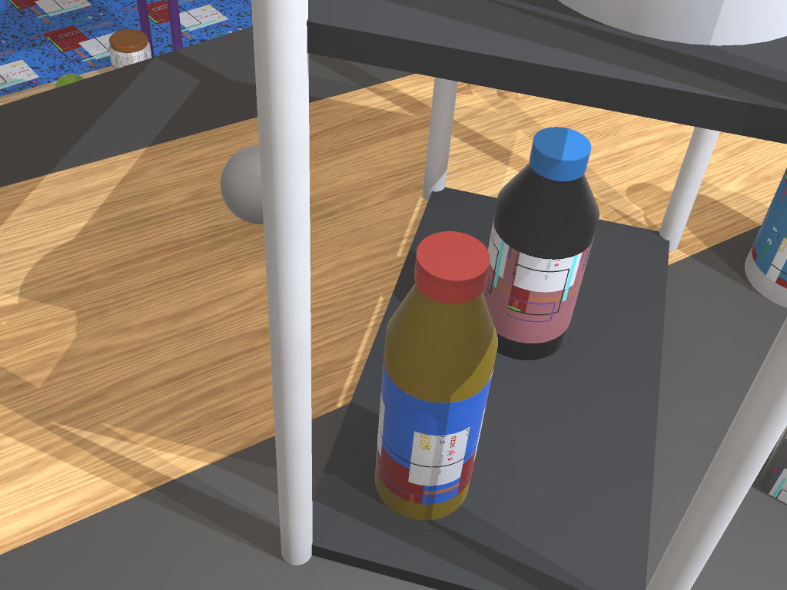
If you measured from the camera, would the bottle near (436, 379) or pixel (137, 313) be closer?
Answer:
Closer: the bottle near (436, 379)
Can you see whether pixel (420, 230) or pixel (738, 515) is farther from the camera?
Answer:
Pixel (420, 230) is deeper.
What distance separates pixel (229, 588) from the camera?
Answer:
0.440 metres, roughly.
In the actual world, pixel (420, 230) is how far from the bottle near (436, 379)?
Answer:
About 0.252 metres apart.
What depth does the camera see pixel (649, 288) at?
Answer:
The depth is 0.596 metres.
What's the range from the camera to pixel (690, 186)?
Answer:
0.599 metres from the camera.
